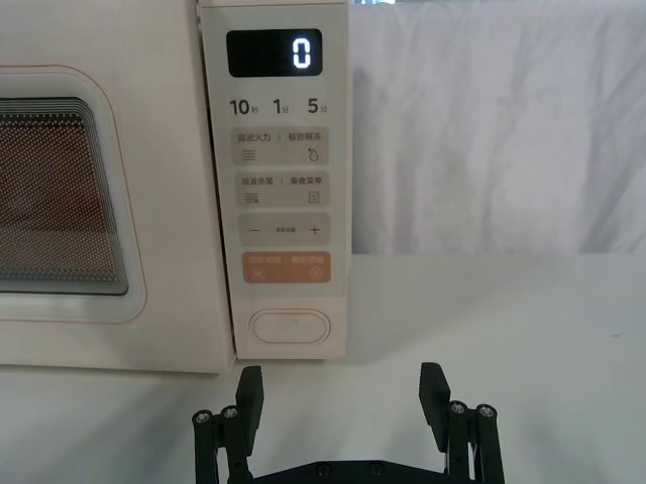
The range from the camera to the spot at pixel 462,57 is 19.6 inches.
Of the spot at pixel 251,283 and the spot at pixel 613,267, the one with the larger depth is the spot at pixel 613,267.
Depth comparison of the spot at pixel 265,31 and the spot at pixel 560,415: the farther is the spot at pixel 560,415.
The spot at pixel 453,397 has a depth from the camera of 10.8 inches.
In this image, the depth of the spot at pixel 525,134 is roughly 20.8 inches.
